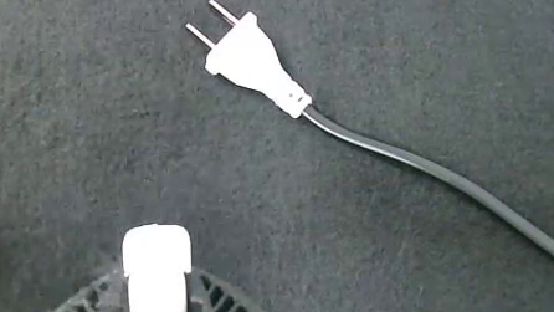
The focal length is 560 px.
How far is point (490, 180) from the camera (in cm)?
18.9
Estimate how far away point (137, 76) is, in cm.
22.0
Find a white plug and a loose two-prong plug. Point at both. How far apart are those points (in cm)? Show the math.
White plug: at (154, 274), depth ≈ 12.7 cm
Loose two-prong plug: at (251, 55), depth ≈ 20.6 cm
Gap in the image plane ≈ 7.8 cm
Depth gap = 20.6 − 12.7 = 7.9 cm
Straight-line distance = √(gap in the image plane² + depth gap²) = √(7.8² + 7.9²) = 11.1 cm
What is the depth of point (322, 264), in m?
0.196
